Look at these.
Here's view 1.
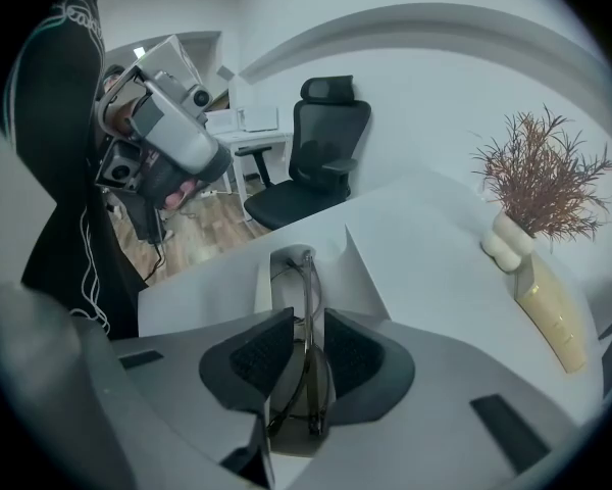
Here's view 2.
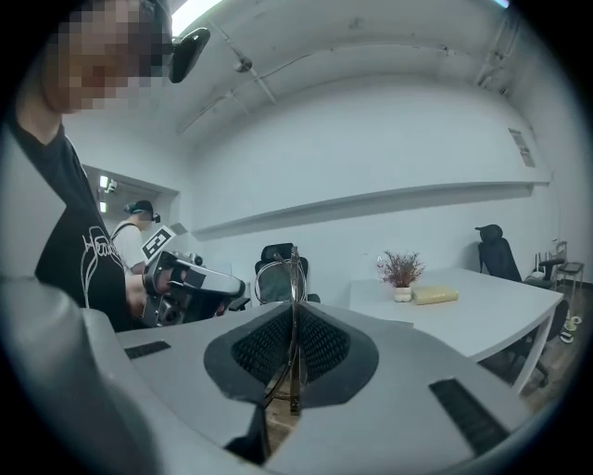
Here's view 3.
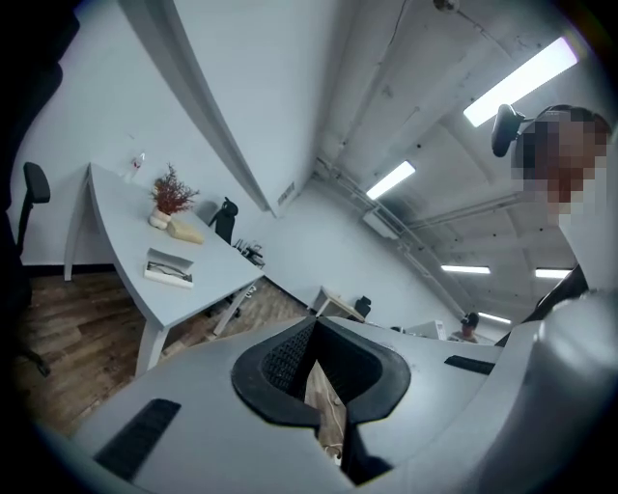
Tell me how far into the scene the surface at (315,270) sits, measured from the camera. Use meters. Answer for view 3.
3.69 meters
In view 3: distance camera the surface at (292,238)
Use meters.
3.66 meters
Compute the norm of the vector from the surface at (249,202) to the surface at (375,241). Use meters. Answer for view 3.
3.30 meters
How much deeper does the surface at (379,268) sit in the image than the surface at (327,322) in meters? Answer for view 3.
3.77 meters
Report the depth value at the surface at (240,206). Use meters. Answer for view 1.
1.69 meters
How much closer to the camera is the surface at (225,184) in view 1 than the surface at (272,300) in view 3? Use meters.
0.89 meters
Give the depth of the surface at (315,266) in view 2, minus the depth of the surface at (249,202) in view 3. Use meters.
-0.89 meters
